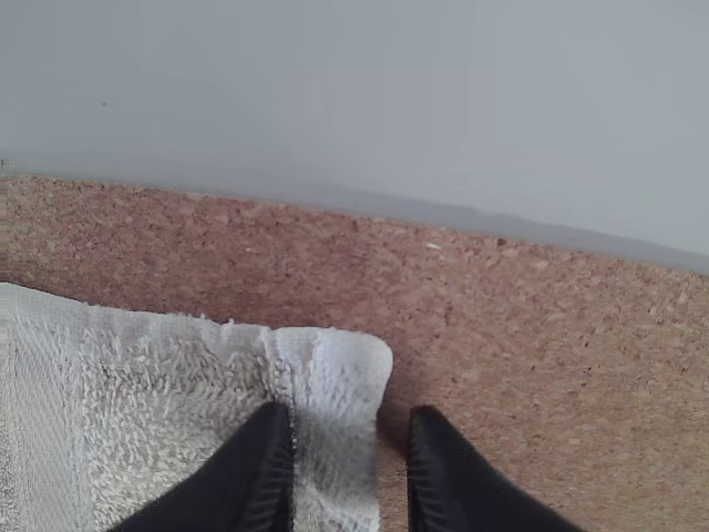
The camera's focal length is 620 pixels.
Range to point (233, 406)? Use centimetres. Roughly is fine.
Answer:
11 centimetres
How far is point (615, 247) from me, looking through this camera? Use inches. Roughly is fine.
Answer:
4 inches
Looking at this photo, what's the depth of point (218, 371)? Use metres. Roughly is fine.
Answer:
0.11 metres
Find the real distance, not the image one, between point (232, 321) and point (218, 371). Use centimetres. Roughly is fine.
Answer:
1 centimetre
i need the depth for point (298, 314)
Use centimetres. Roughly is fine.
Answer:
11 centimetres
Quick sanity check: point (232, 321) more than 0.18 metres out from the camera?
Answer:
No
